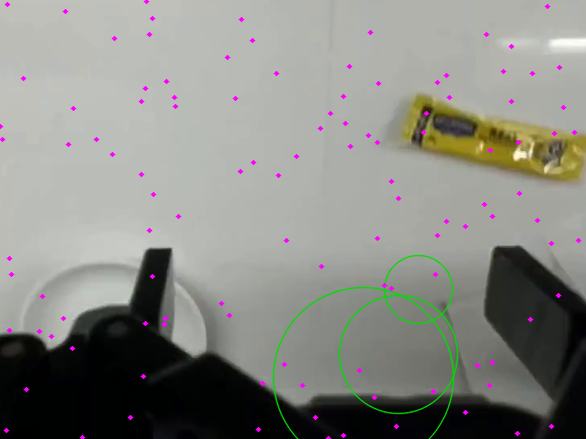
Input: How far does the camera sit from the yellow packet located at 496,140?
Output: Estimated at 33.9 cm.
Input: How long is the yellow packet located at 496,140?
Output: Somewhere around 10.9 cm.
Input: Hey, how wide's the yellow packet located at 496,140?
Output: About 2.7 cm across.
